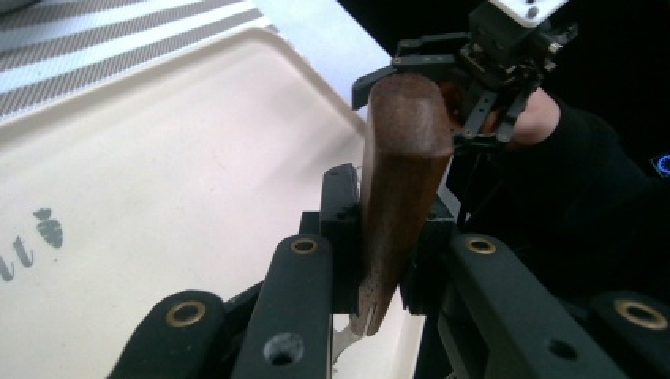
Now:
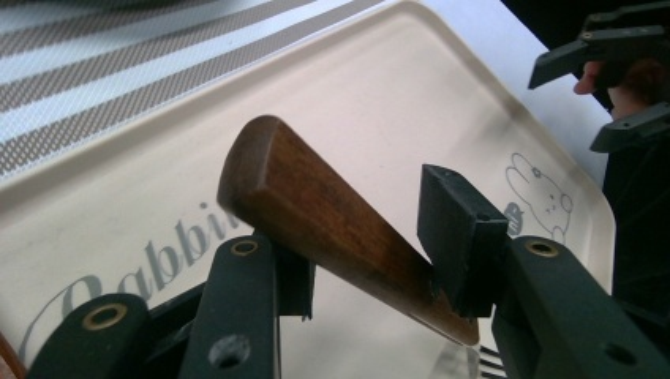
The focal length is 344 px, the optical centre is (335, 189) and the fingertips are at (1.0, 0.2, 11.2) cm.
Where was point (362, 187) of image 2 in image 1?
[190, 211]
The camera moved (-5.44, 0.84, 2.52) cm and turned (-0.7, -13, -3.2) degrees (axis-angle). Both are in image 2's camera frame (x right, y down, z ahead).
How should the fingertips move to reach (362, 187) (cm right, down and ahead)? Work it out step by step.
In image 1: (190, 211)
Lens distortion: small
With the camera's turn undone = (190, 211) rotated by (0.7, 13, 3.2) degrees = (274, 200)
Parallax in x = 274 - 362 = -88 px
Pixels from centre = 274 - 335 = -61 px
Depth = (focal length · move right - pixels from centre · move ahead) / parallax = (344 · (-5.44) - (-61) · 2.52) / (-88) = (-1871.36 - (-153.72)) / (-88) = -1717.64 / (-88) = 19.5 cm
Right of the camera = (x - centre x) · depth / focal length = (362 - 335) · 19.5 / 344 = 1.5 cm
Down from the camera = (y - centre y) · depth / focal length = (187 - 189) · 19.5 / 344 = -0.1 cm
From the fingertips = (right, down, depth) - fingertips = (1.5, -0.1, 19.5) - (1.0, 0.2, 11.2) = (0.5, -0.3, 8.3) cm
Between the fingers? no
